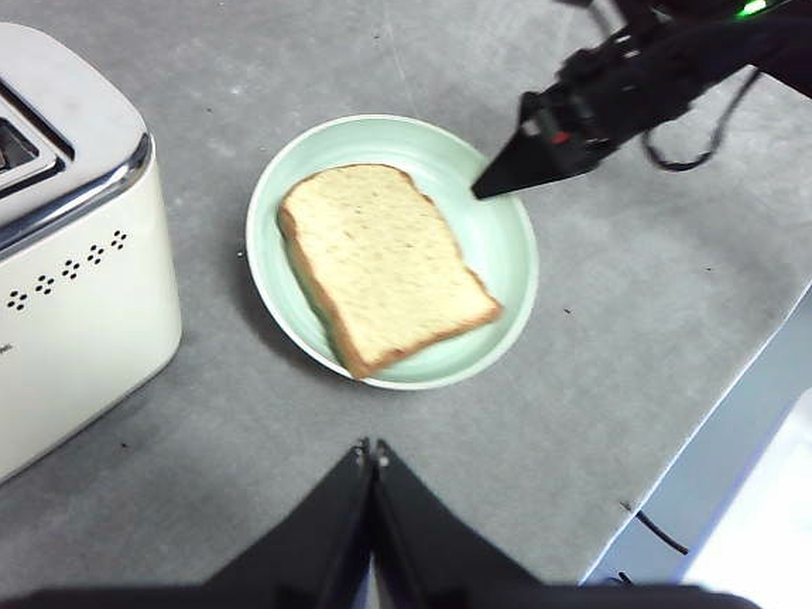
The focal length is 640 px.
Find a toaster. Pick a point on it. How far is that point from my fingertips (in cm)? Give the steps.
Where the fingertips would meet: at (370, 461), depth ≈ 13.3 cm
Toaster: at (23, 274), depth ≈ 27.6 cm
Ahead = object depth − fingertip depth = 27.6 − 13.3 = 14.3 cm
Right of the fingertips ≈ -14.8 cm
Down from the fingertips ≈ -5.1 cm
Straight-line distance = √(ahead² + right² + down²) = √(14.3² + (-14.8)² + (-5.1)²) = 21.2 cm
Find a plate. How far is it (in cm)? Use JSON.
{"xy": [473, 239], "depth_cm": 50.6}
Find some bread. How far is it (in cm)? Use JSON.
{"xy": [381, 262], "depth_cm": 45.8}
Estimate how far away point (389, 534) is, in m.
0.096
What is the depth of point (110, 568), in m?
0.362
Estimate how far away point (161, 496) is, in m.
0.386
